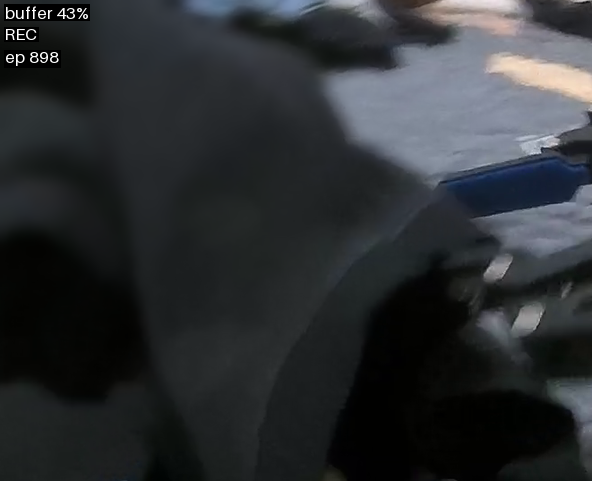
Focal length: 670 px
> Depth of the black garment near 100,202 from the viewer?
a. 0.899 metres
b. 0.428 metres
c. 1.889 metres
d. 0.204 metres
d
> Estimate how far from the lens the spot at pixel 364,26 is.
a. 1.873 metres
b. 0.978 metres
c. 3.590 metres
b
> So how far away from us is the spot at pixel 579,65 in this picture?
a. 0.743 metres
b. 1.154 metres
b
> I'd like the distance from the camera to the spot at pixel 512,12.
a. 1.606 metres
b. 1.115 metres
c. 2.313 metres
a
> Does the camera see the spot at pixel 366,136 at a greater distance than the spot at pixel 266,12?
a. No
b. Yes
a
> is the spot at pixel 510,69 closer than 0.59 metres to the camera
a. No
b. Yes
a
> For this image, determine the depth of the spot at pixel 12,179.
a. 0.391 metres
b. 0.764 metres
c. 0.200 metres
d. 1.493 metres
c
